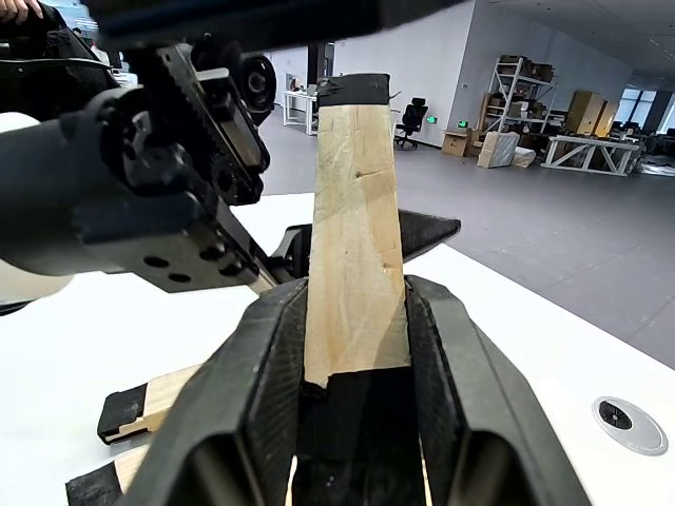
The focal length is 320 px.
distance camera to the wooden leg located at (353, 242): 99 millimetres
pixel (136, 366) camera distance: 292 millimetres
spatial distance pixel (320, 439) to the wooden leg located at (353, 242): 55 millimetres
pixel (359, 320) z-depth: 89 millimetres
